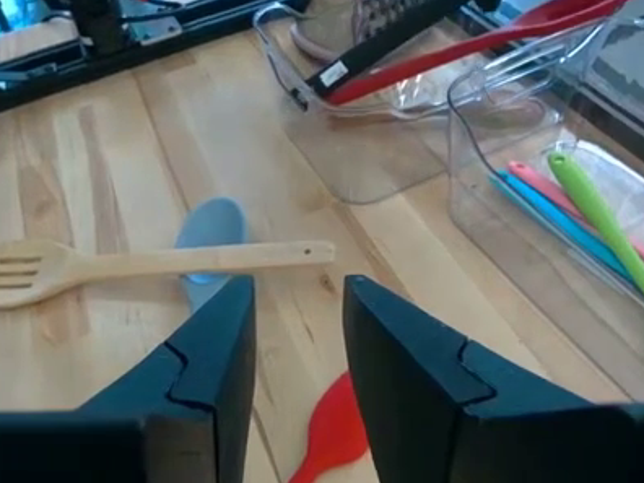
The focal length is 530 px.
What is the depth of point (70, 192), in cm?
48.9
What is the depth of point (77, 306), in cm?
40.2
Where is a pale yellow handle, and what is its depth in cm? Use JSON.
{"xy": [249, 257], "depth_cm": 37.2}
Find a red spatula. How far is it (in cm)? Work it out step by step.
Pixel: (335, 449)
Opposite edges: (307, 440), (354, 460)
Span in the image = √((354 - 307)² + (460 - 440)²) = 51 px
Actual span ≈ 2.8 cm
Distance = focal length × actual span / span in the image = 530 × 2.8 / 51 = 29.1 cm
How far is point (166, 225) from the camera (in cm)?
44.6
